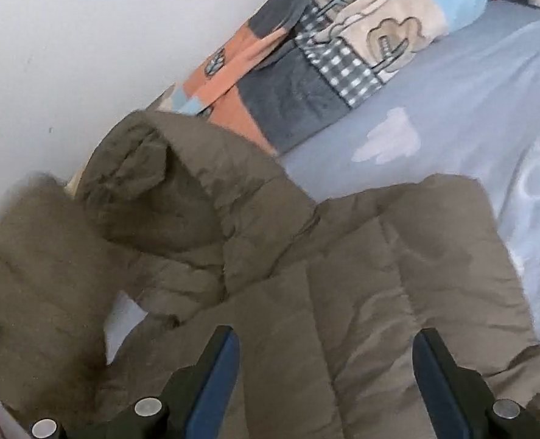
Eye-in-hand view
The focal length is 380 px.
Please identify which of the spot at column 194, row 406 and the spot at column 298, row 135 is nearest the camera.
the spot at column 194, row 406

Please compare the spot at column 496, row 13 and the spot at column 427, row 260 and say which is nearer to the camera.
the spot at column 427, row 260

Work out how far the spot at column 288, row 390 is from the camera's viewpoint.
about 9.8 inches

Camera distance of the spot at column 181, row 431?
about 2.8 inches

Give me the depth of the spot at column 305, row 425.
about 8.9 inches

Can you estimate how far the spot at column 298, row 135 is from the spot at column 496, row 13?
about 15.3 inches

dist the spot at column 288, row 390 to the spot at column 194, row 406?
about 7.4 inches

